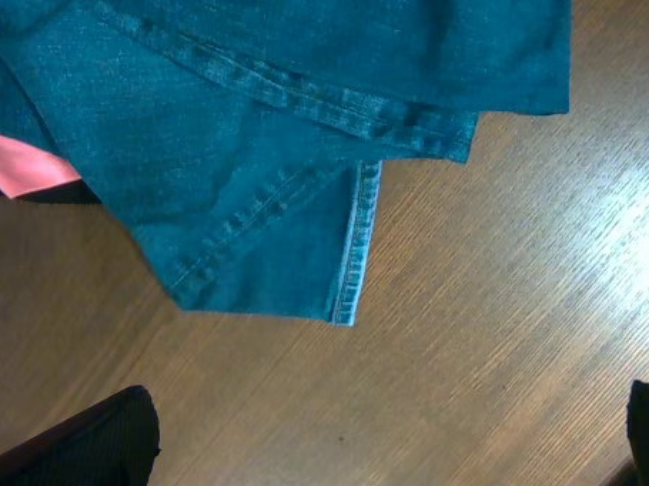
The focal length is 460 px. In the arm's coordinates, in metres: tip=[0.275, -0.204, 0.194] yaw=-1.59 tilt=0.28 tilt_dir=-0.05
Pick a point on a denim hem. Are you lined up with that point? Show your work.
Denim hem: pixel (367, 190)
Spot straight below the gripper: (375, 251)
Gap right in the image ≈ -0.005 m
Gap up in the image ≈ 0.039 m
Image right, in the arm's axes = (cos(yaw), sin(yaw)) = (cos(-1.59), sin(-1.59)) = (-0.019, -1.000)
Image up, in the arm's axes = (-sin(yaw), cos(yaw)) = (1.000, -0.019)
Move = gap right · image right + gap up · image up = -0.005 · (-0.019, -1.000) + 0.039 · (1.000, -0.019) = (0.039, 0.004) m
Goal = tip + move = (0.275, -0.204) + (0.039, 0.004) = (0.314, -0.200) m
Length of the move = √(0.039² + 0.004²) = 0.039 m
Lined up (within 0.02 m)? 0.039 ≥ 0.02, so no
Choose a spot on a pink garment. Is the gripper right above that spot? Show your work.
Pink garment: pixel (17, 166)
Spot straight below the gripper: (375, 251)
Gap right in the image ≈ -0.183 m
Gap up in the image ≈ 0.052 m
Image right, in the arm's axes = (cos(yaw), sin(yaw)) = (cos(-1.59), sin(-1.59)) = (-0.019, -1.000)
Image up, in the arm's axes = (-sin(yaw), cos(yaw)) = (1.000, -0.019)
Move = gap right · image right + gap up · image up = -0.183 · (-0.019, -1.000) + 0.052 · (1.000, -0.019) = (0.055, 0.182) m
Goal = tip + move = (0.275, -0.204) + (0.055, 0.182) = (0.330, -0.022) m
Length of the move = √(0.055² + 0.182²) = 0.190 m
Lined up (within 0.02 m)? 0.190 ≥ 0.02, so no
